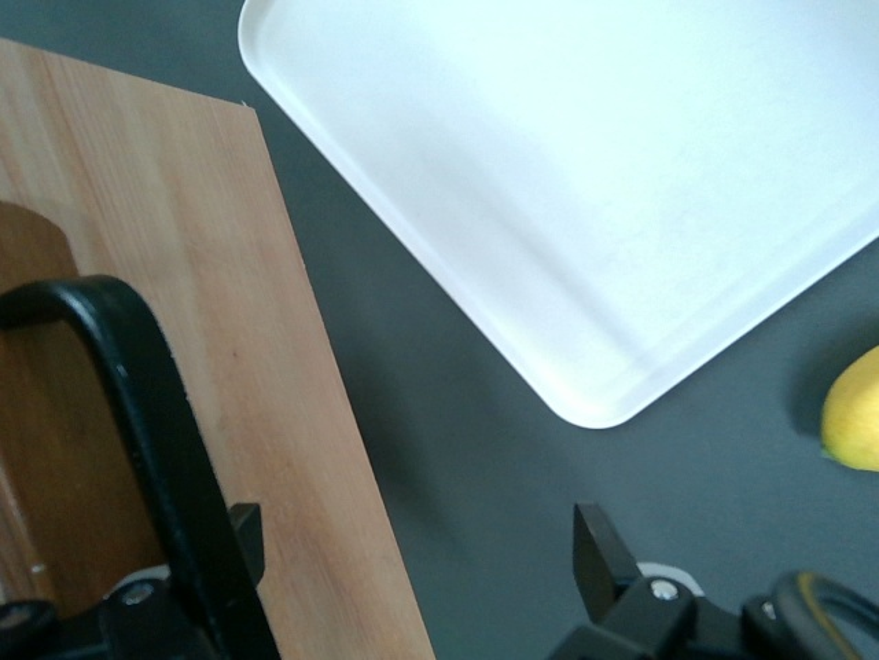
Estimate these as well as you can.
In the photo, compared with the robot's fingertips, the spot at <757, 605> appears lower.
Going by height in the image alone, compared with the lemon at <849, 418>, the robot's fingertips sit lower.
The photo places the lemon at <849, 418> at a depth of 26 cm.
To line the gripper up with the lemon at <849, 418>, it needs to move 21 cm to the right.
